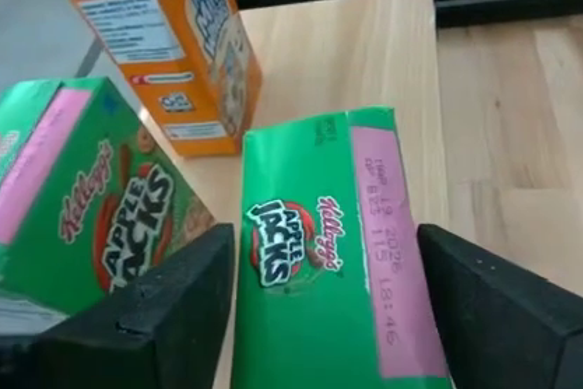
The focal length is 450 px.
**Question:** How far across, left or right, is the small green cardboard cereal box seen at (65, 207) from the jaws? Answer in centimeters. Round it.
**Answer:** 7 centimeters to the left or so.

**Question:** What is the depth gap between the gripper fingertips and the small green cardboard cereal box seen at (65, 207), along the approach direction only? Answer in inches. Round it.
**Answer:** Roughly 1 inch.

